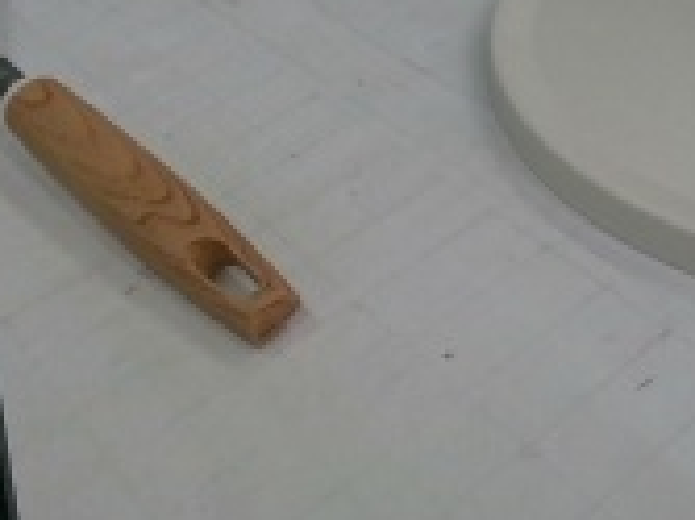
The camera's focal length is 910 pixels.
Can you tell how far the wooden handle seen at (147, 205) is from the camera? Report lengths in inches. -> Around 9 inches
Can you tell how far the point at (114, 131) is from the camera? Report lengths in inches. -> Around 10 inches
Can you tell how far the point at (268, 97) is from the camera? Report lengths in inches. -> Around 12 inches
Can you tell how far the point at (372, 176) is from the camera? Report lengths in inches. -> Around 10 inches
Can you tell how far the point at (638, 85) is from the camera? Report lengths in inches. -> Around 10 inches
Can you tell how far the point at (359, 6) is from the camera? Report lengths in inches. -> Around 13 inches
